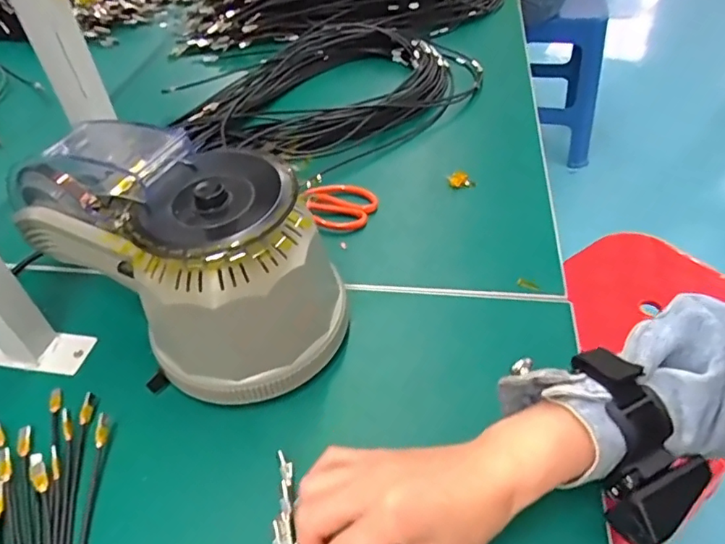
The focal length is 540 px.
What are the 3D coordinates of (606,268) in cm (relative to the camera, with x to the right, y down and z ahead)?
(38.5, -0.6, 85.0)

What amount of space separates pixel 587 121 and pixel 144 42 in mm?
1497

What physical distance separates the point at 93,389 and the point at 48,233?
0.135 meters

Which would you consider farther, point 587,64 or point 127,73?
point 587,64

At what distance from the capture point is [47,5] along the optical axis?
0.435 metres

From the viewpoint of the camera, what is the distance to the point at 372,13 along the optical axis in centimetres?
92.3

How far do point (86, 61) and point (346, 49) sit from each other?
0.461 meters

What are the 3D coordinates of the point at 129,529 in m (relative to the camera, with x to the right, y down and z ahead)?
(-0.161, 0.178, 0.370)

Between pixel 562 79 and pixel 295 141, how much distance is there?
174.6 cm

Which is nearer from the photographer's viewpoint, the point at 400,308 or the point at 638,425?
the point at 638,425

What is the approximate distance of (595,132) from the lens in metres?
1.978

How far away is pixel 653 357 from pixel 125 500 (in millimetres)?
365

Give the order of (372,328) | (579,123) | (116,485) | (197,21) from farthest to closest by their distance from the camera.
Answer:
(579,123)
(197,21)
(372,328)
(116,485)

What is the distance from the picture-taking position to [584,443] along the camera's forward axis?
1.018 ft

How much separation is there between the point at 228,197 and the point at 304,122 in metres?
0.318

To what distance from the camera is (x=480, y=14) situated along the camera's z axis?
0.947m

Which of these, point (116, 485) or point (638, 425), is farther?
point (116, 485)

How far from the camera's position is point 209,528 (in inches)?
15.23

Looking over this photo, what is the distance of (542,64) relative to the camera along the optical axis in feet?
6.606

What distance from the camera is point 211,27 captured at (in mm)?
940

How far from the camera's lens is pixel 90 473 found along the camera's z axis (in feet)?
1.252

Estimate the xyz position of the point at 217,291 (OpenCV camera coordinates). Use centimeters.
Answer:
(-9.5, 1.3, 35.1)

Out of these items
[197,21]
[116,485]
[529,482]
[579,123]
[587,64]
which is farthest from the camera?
[579,123]
